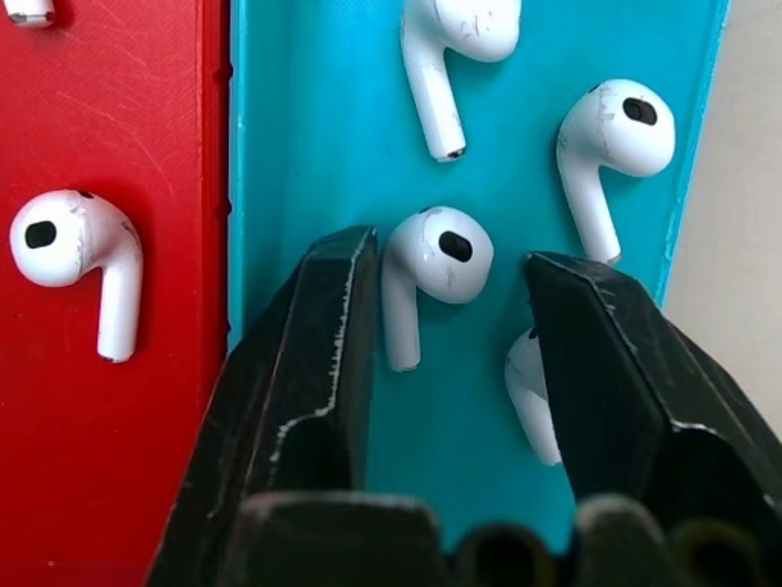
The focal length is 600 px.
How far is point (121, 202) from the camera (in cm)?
9.7
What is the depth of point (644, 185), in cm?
10.3
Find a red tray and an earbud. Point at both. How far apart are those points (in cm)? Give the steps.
Red tray: pixel (72, 99), depth ≈ 9.3 cm
Earbud: pixel (69, 234), depth ≈ 8.8 cm
Offset in the image plane ≈ 2.1 cm
Depth offset = 9.3 - 8.8 = 0.5 cm
Distance = √(offset in the image plane² + depth offset²) = √(2.1² + 0.5²) = 2.2 cm
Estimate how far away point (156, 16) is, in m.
0.09
